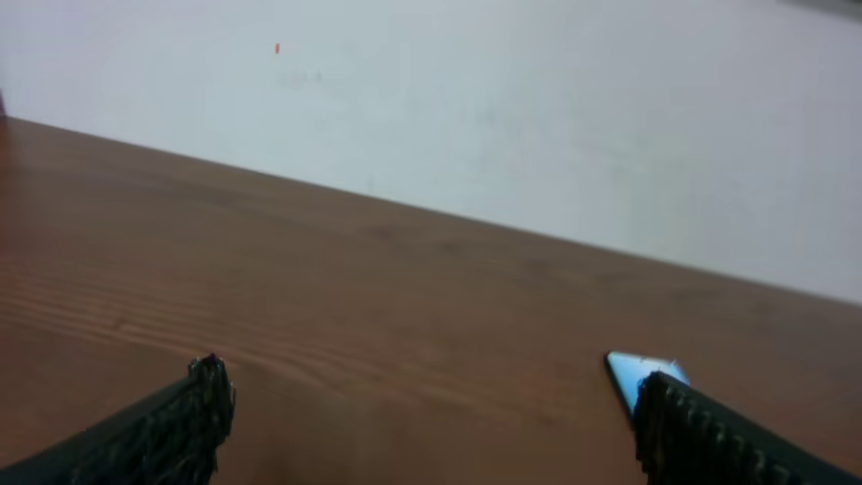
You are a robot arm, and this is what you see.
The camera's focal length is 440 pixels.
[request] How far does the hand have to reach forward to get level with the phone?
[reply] 241 millimetres
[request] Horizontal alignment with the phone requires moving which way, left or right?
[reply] Right
